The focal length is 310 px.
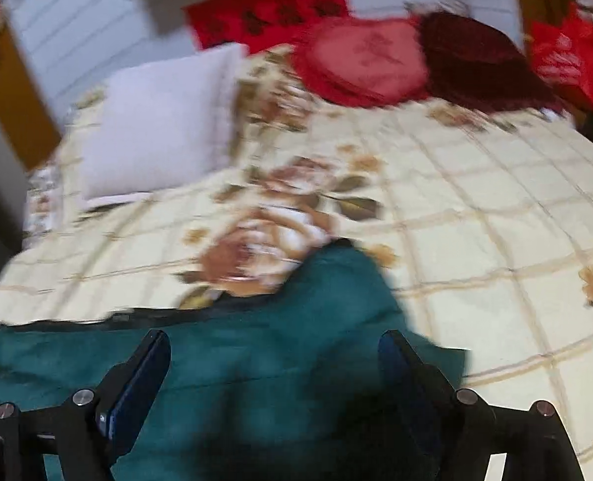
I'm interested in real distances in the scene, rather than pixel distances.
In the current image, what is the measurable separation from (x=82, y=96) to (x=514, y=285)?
1.15 meters

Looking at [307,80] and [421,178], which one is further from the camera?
[307,80]

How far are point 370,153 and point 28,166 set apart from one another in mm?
1387

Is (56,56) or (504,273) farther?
(56,56)

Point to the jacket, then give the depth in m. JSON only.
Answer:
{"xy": [218, 368], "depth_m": 0.163}

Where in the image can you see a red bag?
(573, 56)

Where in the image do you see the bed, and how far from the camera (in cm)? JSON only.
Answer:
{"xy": [489, 199], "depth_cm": 33.5}

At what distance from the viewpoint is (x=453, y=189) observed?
1.206 ft

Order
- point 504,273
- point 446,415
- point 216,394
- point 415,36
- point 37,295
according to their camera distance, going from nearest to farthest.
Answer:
point 446,415 < point 216,394 < point 504,273 < point 37,295 < point 415,36

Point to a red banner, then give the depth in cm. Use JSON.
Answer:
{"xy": [267, 10], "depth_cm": 72.7}

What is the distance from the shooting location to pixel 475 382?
0.625ft

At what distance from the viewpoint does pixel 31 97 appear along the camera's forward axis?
0.75 m

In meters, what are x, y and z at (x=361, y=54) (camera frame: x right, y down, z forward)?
(0.188, -0.514, 0.720)

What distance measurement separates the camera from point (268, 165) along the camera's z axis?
54.1 centimetres

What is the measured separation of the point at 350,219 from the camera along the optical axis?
0.37m

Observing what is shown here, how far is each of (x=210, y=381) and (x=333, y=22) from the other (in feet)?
3.08

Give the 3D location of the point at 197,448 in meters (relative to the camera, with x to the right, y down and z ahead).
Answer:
(-0.050, 0.109, 0.127)

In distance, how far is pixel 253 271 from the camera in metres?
0.35

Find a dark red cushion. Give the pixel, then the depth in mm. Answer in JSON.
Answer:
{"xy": [479, 50], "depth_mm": 681}

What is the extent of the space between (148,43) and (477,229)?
1.02 meters

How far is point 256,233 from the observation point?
15.69 inches

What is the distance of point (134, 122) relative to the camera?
1.916ft
